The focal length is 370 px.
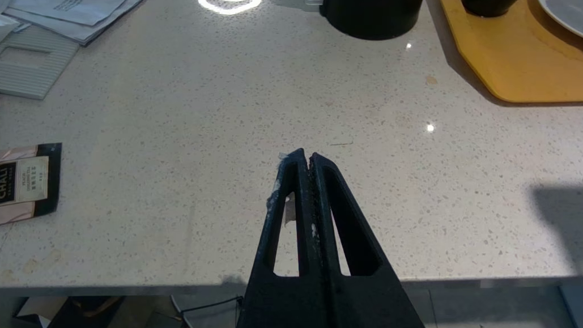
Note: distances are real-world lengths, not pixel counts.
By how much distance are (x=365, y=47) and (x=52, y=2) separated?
1.484 feet

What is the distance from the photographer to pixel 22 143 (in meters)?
0.401

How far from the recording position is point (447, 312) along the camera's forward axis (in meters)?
1.125

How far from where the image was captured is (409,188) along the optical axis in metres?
0.385

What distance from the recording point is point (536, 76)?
474mm

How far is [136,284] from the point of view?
12.75 inches

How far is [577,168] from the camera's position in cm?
40.3

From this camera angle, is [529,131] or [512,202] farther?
[529,131]

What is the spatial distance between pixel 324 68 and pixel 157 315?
93.6 centimetres

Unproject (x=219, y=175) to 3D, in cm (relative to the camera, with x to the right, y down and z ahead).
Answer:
(-7.6, 1.2, 38.6)

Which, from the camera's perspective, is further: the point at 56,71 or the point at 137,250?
the point at 56,71

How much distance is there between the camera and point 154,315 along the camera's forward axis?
1.071m

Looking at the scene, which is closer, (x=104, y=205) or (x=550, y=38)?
(x=104, y=205)

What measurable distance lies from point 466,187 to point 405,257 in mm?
106

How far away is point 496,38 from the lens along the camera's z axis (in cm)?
51.2

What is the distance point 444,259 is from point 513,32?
353mm

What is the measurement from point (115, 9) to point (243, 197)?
1.176 ft

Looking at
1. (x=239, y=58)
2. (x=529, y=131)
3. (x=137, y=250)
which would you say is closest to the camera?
(x=137, y=250)

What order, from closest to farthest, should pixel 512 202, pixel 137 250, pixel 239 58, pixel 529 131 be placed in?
pixel 137 250, pixel 512 202, pixel 529 131, pixel 239 58

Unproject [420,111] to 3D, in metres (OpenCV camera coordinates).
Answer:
(0.150, -0.062, 0.443)

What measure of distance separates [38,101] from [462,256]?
0.499 metres

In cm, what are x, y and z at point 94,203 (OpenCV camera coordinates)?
(-20.1, 3.9, 36.5)

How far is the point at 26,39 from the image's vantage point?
1.591 feet
